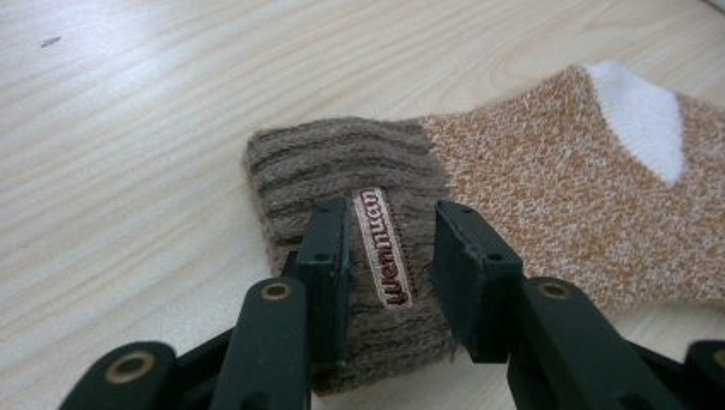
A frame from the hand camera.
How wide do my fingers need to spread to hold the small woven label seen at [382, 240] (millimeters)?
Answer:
approximately 11mm
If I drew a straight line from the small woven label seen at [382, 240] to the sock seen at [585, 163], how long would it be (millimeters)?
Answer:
approximately 112mm
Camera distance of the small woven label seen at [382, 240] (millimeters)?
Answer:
approximately 121mm
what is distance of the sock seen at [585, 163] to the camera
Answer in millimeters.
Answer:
approximately 169mm
